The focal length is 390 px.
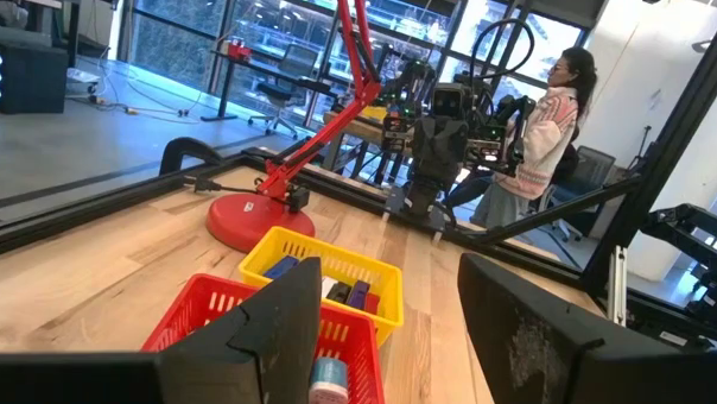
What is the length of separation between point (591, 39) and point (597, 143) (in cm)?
103.8

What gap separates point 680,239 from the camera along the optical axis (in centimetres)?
71.0

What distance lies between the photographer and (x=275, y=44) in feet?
14.292

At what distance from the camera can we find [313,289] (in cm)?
8.8

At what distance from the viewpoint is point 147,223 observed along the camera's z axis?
46.5cm

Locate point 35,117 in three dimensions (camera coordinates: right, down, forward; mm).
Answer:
(-2557, -671, 3011)

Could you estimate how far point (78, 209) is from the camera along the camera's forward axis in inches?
16.32

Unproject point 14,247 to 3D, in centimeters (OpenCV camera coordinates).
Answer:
(-31.4, 4.2, 34.8)

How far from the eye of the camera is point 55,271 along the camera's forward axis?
339 millimetres

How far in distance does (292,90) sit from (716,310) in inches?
168.17

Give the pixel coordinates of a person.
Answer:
[547, 113]

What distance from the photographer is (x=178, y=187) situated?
1.923 feet

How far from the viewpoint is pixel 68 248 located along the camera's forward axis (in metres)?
0.372

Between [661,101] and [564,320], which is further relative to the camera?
[661,101]

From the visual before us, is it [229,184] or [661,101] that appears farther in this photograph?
[661,101]

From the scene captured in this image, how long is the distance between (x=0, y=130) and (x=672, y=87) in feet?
18.520

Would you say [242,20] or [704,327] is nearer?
[704,327]

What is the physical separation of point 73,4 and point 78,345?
14.816 ft
